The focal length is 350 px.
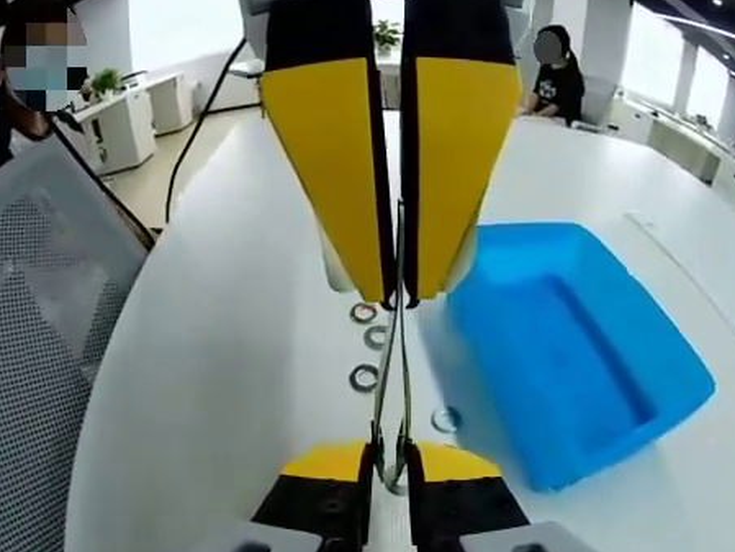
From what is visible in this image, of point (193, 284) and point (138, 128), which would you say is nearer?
point (193, 284)

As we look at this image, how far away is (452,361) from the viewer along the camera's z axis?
0.203 metres

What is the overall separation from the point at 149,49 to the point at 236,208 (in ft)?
15.964

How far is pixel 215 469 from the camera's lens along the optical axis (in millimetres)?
147

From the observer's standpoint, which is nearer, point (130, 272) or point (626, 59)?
point (130, 272)

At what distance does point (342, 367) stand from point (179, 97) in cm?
426.7

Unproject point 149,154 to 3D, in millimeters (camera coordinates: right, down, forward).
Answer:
(-2230, -1233, 2868)

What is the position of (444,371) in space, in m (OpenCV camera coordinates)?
(0.045, 0.057, 0.197)

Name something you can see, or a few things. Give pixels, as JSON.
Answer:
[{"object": "thin metal tweezers", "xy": [395, 364]}]

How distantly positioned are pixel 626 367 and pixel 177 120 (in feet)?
14.564

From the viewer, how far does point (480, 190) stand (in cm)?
5.9

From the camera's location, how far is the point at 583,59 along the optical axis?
9.226 feet

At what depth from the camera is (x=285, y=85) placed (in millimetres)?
57

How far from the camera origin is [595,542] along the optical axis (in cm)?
10.5

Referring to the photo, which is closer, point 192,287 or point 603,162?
point 192,287

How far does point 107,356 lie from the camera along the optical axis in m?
0.196

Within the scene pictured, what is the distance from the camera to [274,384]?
0.190m

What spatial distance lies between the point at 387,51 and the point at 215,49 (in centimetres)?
230.4
